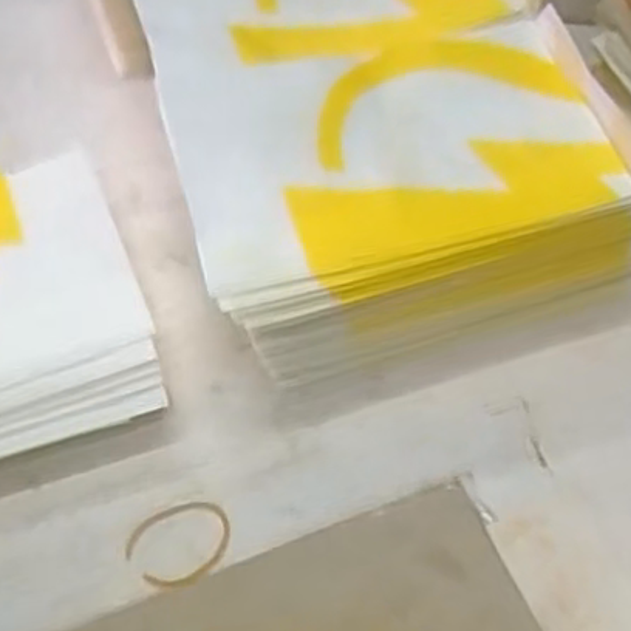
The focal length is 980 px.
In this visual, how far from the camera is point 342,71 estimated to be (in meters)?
0.429

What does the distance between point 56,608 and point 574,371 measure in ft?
0.758

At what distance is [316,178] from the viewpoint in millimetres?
399

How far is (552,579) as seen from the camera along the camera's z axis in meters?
0.367

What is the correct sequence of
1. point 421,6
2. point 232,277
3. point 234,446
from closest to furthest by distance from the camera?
1. point 232,277
2. point 234,446
3. point 421,6

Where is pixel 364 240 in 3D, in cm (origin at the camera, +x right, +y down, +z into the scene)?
(1.9, -2.9, 37.9)

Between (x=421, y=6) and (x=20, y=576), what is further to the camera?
(x=421, y=6)

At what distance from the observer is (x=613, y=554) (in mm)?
372

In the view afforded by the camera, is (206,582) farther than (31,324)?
No

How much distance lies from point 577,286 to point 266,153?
0.148 metres

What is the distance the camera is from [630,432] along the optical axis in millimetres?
403

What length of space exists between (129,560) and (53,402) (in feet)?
0.225

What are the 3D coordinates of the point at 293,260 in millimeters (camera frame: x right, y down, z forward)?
(-8, -21, 374)

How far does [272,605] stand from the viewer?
0.368m

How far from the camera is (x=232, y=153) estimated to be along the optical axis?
0.403 meters

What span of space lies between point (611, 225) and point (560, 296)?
0.049 meters

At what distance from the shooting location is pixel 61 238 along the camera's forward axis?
1.437ft

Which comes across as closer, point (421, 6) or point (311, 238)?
point (311, 238)

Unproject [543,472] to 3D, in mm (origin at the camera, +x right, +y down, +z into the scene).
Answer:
(92, 63, 392)

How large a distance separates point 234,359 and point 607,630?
0.188 meters

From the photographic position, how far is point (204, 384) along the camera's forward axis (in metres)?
0.431

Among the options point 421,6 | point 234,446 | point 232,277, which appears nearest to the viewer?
point 232,277

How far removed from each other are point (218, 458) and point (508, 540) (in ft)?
0.395
